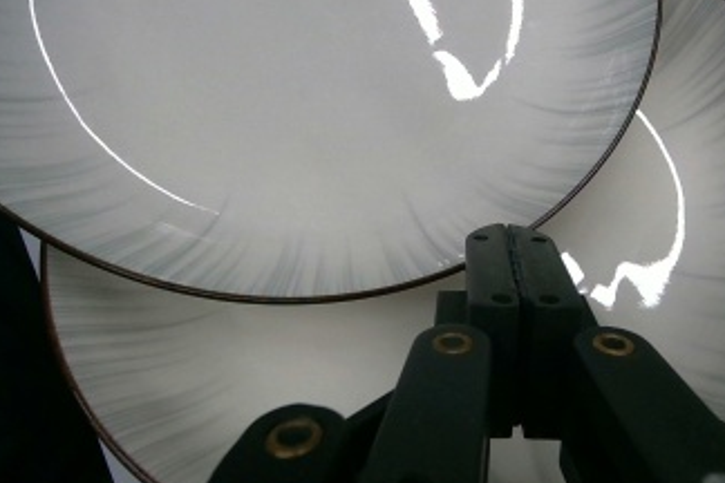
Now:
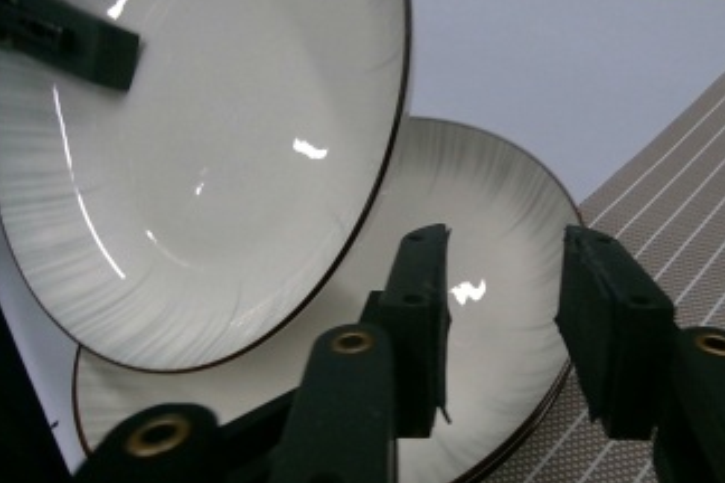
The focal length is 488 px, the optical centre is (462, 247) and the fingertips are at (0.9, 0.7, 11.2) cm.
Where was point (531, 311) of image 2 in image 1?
[716, 253]
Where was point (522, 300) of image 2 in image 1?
[703, 233]
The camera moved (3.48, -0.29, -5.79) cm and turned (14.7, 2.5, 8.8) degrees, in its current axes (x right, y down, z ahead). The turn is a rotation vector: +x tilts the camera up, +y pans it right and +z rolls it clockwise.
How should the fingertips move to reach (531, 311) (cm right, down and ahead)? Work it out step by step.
Same point in image 1: (716, 253)
Lens distortion: small
Without the rotation = (716, 253) rotated by (-14.7, -2.5, -8.8) degrees = (703, 341)
Shift in x = 703 − 531 = 172 px
Pixels from centre = 703 − 462 = 241 px
Depth = (focal length × move right − pixels from centre × move ahead) ÷ shift = (488 × 3.48 − 241 × (-5.79)) ÷ 172 = (1698.24 − (-1395.39)) ÷ 172 = 3093.63 ÷ 172 = 18.0 cm
Right of the camera = (x − centre x) × depth ÷ focal length = (531 − 462) × 18.0 ÷ 488 = 2.5 cm
Down from the camera = (y − centre y) × depth ÷ focal length = (311 − 247) × 18.0 ÷ 488 = 2.4 cm
From the fingertips = (right, down, depth) − fingertips = (2.5, 2.4, 18.0) − (0.9, 0.7, 11.2) = (1.6, 1.7, 6.8) cm
Between the fingers? no
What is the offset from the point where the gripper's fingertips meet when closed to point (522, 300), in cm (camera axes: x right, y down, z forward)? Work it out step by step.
Same point in image 1: (703, 233)
Lens distortion: small
Without the rotation = (703, 233) rotated by (-14.7, -2.5, -8.8) degrees = (685, 323)
Shift in x = 685 − 522 = 163 px
Pixels from centre = 685 − 462 = 223 px
Depth = (focal length × move right − pixels from centre × move ahead) ÷ shift = (488 × 3.48 − 223 × (-5.79)) ÷ 163 = (1698.24 − (-1291.17)) ÷ 163 = 2989.41 ÷ 163 = 18.3 cm
Right of the camera = (x − centre x) × depth ÷ focal length = (522 − 462) × 18.3 ÷ 488 = 2.2 cm
Down from the camera = (y − centre y) × depth ÷ focal length = (300 − 247) × 18.3 ÷ 488 = 2.0 cm
From the fingertips = (right, down, depth) − fingertips = (2.2, 2.0, 18.3) − (0.9, 0.7, 11.2) = (1.3, 1.3, 7.1) cm
Between the fingers? no
